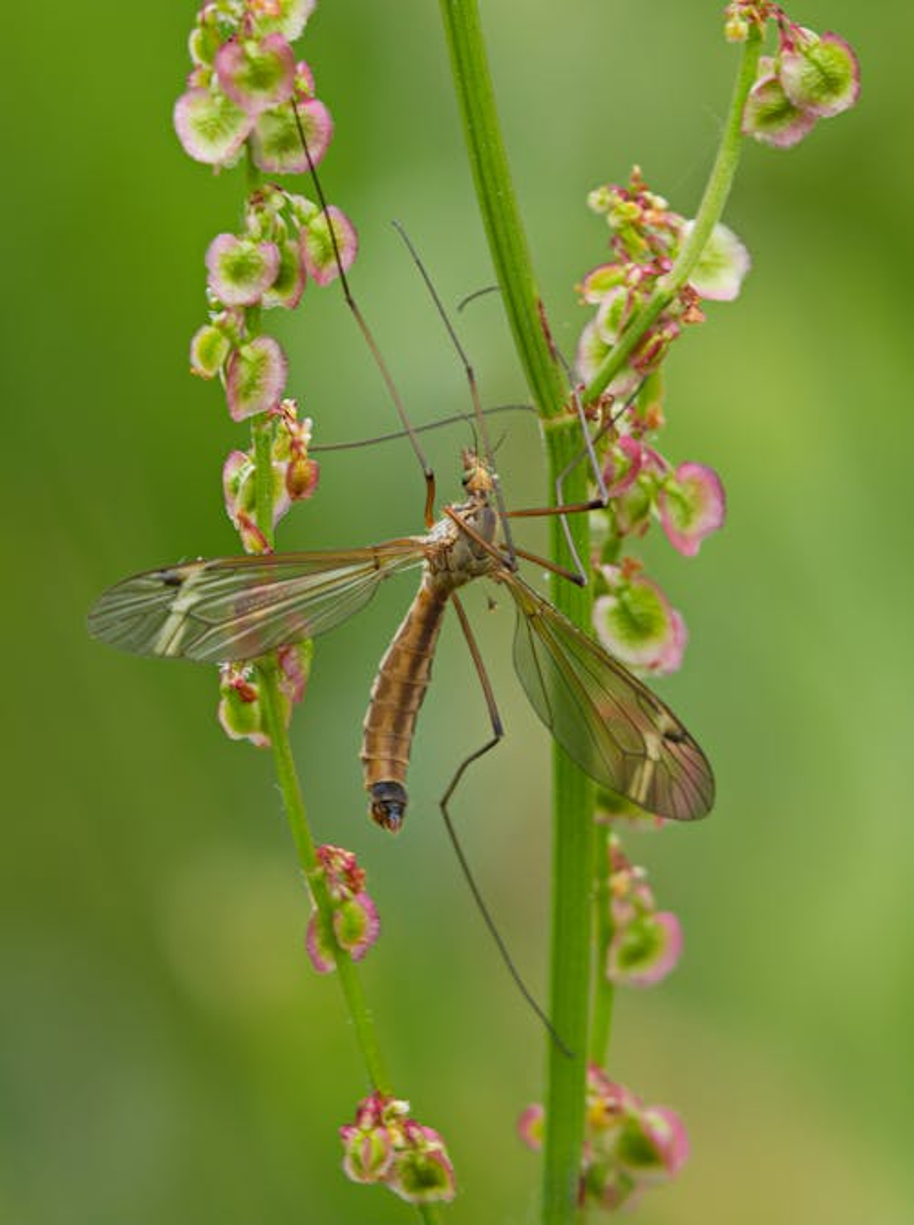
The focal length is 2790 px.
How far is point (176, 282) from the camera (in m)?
0.17
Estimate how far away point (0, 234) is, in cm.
16.9
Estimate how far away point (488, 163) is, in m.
0.11
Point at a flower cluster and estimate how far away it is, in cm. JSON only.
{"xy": [644, 415], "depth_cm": 11.7}
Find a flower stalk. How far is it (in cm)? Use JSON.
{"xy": [701, 223], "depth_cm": 11.2}
